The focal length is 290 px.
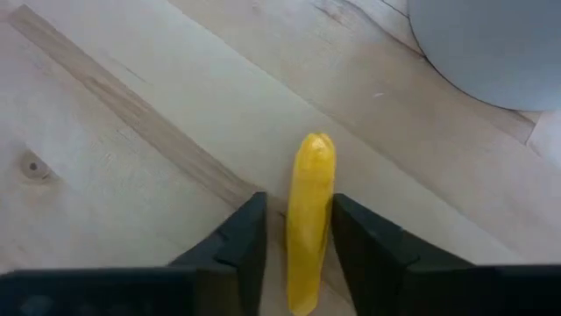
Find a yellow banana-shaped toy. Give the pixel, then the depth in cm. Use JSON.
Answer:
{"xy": [312, 171], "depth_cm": 9.9}

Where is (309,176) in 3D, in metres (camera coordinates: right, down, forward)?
(0.011, 0.007, 0.099)

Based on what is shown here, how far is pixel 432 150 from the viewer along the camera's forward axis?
0.117 m

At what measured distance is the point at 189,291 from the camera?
35 mm

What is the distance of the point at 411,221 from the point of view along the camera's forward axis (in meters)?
0.109

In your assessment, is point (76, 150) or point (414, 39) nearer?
point (76, 150)

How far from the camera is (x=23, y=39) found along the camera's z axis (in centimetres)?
12.3

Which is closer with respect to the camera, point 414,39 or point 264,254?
point 264,254

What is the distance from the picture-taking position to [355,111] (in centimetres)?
12.0

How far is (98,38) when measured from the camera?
0.409ft

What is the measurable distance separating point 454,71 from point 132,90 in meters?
0.137

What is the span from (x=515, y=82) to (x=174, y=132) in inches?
5.42

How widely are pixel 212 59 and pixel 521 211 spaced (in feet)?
0.462

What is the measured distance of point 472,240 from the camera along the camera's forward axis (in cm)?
10.8

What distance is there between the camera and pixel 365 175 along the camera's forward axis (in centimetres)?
11.3

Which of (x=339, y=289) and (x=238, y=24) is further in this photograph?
(x=238, y=24)

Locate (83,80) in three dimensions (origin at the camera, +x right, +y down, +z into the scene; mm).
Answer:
(-82, -32, 119)

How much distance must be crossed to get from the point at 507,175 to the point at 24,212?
0.187 m
